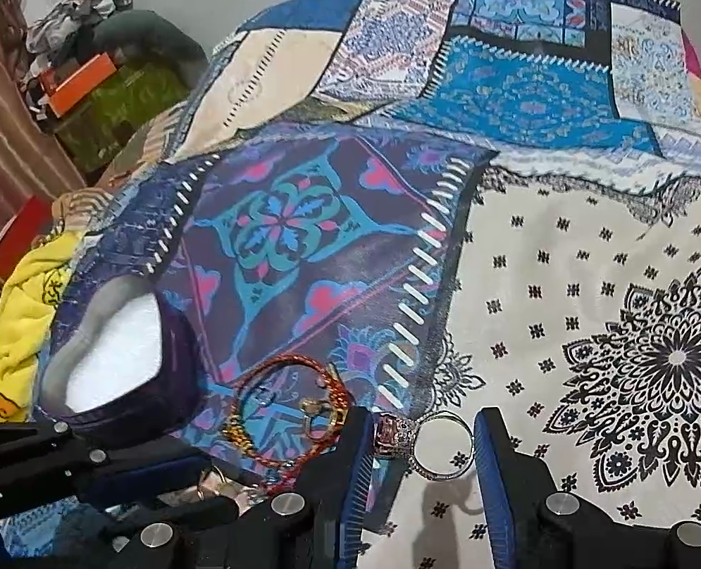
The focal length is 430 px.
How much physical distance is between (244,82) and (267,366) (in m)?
0.532

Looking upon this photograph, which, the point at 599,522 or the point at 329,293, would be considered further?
the point at 329,293

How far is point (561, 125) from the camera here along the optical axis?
1.263ft

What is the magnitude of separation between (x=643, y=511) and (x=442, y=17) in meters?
0.640

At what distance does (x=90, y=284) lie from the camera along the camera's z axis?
0.324 meters

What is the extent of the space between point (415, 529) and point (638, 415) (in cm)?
9.3

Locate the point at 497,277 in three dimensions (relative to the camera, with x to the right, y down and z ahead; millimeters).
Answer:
(68, -4, 194)

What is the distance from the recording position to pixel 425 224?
0.729ft

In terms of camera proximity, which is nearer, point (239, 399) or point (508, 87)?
point (239, 399)

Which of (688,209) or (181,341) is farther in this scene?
(181,341)

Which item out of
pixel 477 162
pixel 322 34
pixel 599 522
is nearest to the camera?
pixel 599 522

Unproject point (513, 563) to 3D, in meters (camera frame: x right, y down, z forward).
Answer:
(0.027, 0.049, 0.061)

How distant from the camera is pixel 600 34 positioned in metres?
0.452

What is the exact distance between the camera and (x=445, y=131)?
14.01 inches

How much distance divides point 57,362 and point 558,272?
0.289m

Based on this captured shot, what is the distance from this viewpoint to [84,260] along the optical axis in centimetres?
33.3

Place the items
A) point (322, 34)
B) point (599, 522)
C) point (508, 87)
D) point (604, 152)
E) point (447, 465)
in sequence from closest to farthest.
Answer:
point (599, 522) → point (447, 465) → point (604, 152) → point (508, 87) → point (322, 34)

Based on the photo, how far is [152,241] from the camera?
319 millimetres

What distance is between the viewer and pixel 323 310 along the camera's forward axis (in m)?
0.221

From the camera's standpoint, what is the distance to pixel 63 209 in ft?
3.154

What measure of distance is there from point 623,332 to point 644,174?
0.144 metres

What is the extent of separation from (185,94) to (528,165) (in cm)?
184.8

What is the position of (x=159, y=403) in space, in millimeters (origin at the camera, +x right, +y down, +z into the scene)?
(-98, 57, 200)
